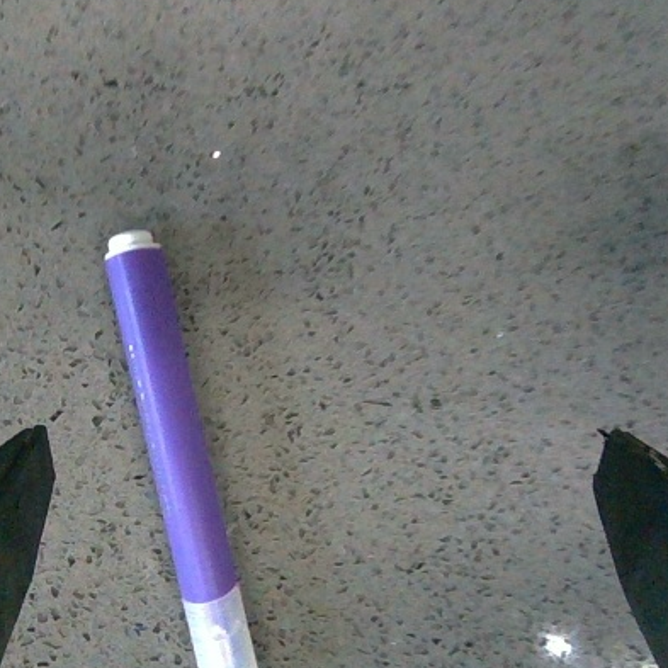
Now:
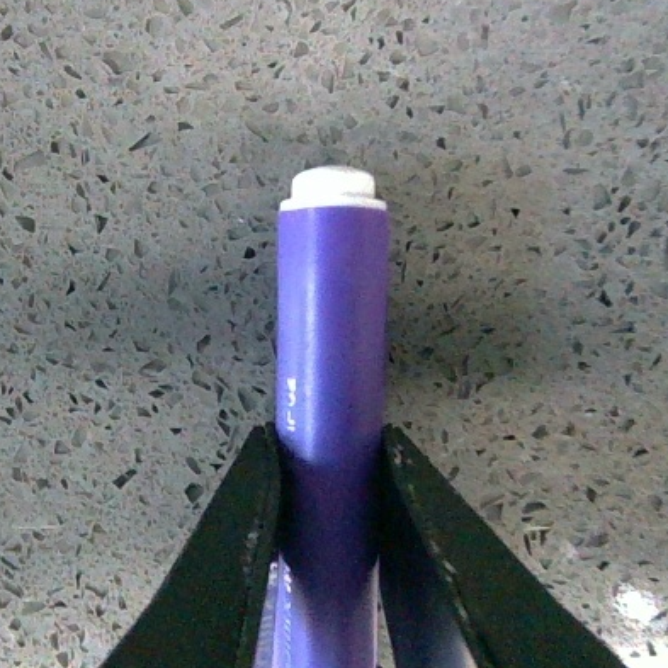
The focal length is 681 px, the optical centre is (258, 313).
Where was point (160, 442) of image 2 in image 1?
[76, 393]
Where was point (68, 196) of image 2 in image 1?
[17, 256]
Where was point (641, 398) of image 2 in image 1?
[344, 349]
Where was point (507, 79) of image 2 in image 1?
[256, 182]
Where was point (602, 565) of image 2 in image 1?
[333, 445]
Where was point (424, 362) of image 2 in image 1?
[223, 337]
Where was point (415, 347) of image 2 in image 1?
[217, 329]
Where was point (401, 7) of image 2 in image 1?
[197, 147]
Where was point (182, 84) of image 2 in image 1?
[80, 192]
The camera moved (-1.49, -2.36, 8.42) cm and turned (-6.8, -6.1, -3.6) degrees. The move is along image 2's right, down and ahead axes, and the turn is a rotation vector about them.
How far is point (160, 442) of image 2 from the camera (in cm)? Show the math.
In image 1: (76, 393)
Lens distortion: small
With the camera's turn undone = (76, 393) rotated by (6.8, 6.1, 3.6) degrees = (151, 302)
Parallax in y = 302 - 442 = -140 px
Pixels from centre = 302 - 313 = -11 px
Depth = (focal length · move down - pixels from centre · move ahead) / parallax = (681 · (-2.36) - (-11) · 8.42) / (-140) = (-1607.16 - (-92.62)) / (-140) = -1514.54 / (-140) = 10.8 cm
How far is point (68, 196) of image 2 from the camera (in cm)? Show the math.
In image 1: (17, 256)
Lens distortion: small
With the camera's turn undone = (17, 256) rotated by (6.8, 6.1, 3.6) degrees = (99, 164)
Parallax in y = 164 - 196 = -32 px
Pixels from centre = 164 - 313 = -149 px
Depth = (focal length · move down - pixels from centre · move ahead) / parallax = (681 · (-2.36) - (-149) · 8.42) / (-32) = (-1607.16 - (-1254.58)) / (-32) = -352.58 / (-32) = 11.0 cm
